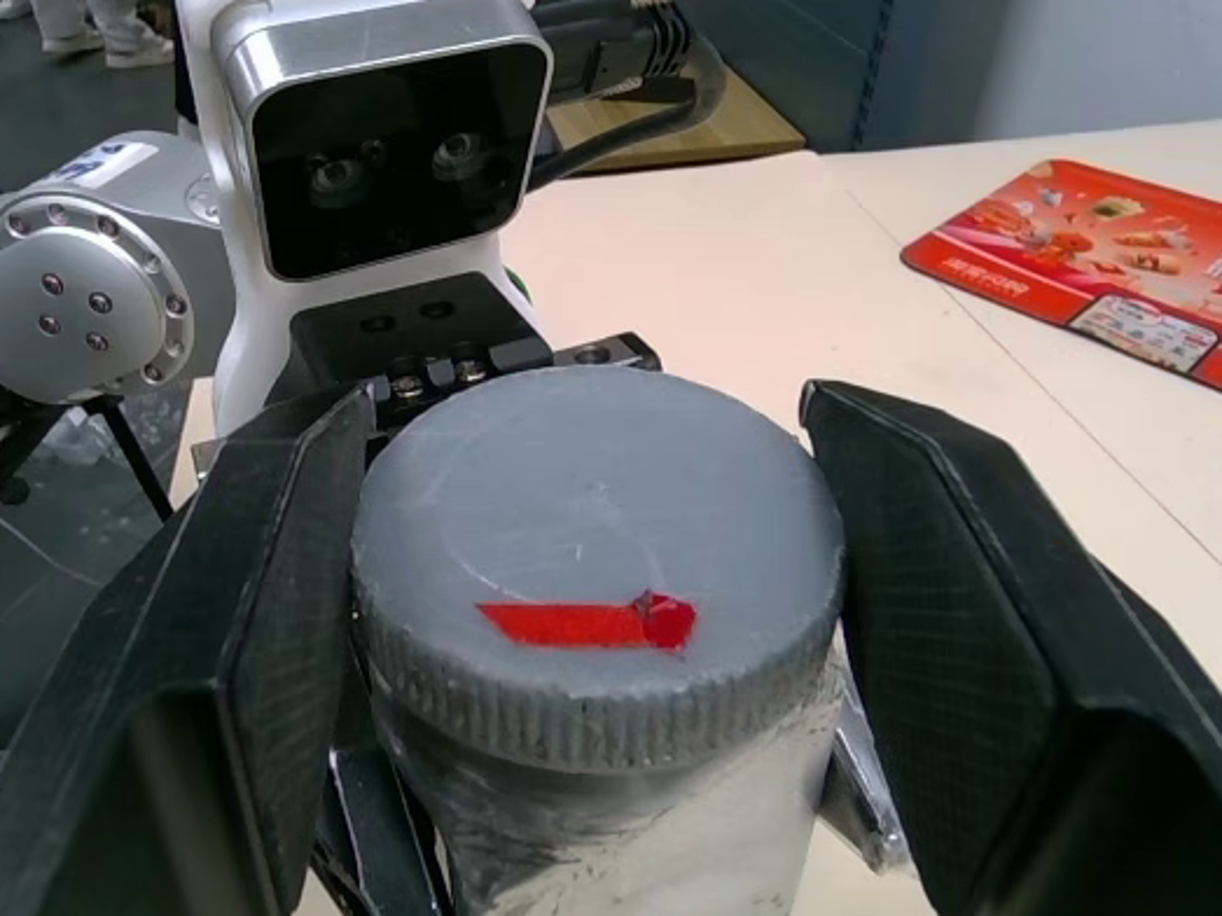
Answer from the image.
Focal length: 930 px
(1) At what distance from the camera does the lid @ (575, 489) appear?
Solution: 3.5 in
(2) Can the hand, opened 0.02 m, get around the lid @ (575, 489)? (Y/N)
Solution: N
